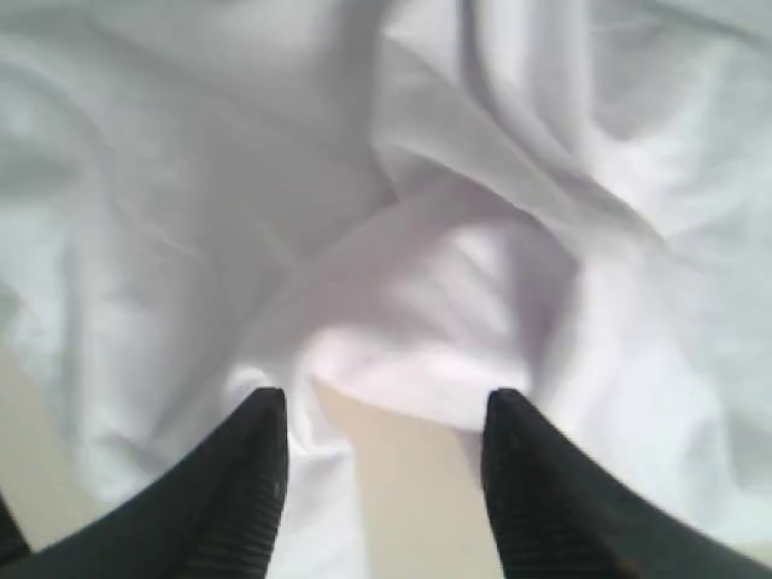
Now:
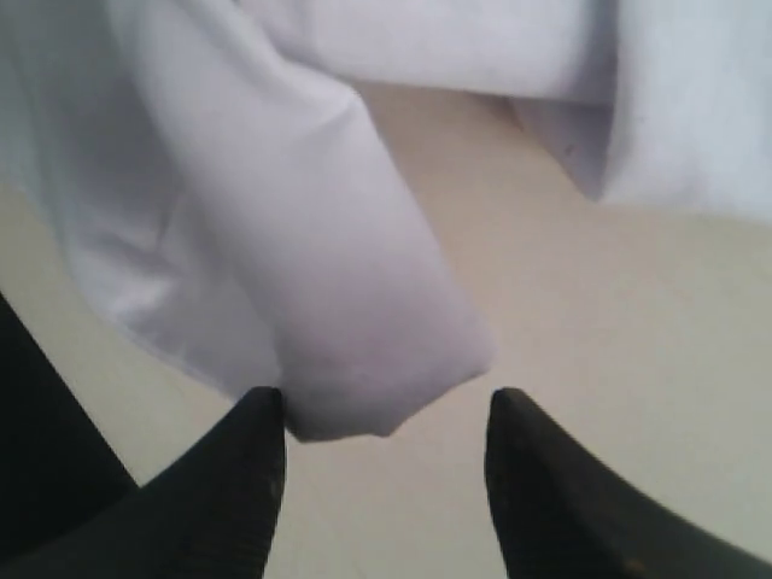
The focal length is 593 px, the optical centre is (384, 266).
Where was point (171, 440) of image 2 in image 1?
out of view
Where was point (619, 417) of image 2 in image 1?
out of view
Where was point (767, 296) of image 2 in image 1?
hidden
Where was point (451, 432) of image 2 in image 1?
out of view
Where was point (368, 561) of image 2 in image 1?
out of view
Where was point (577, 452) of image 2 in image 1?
on the gripper
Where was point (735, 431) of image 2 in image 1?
out of view
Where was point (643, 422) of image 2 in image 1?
out of view
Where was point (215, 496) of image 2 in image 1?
on the gripper
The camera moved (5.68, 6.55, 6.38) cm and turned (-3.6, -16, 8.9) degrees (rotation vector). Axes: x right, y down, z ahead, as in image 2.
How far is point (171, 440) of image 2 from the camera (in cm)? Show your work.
In image 1: out of view, so can't triangulate
Depth by eye: about 19.0 cm
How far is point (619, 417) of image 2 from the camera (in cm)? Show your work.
In image 1: out of view, so can't triangulate
Depth by eye: about 15.1 cm
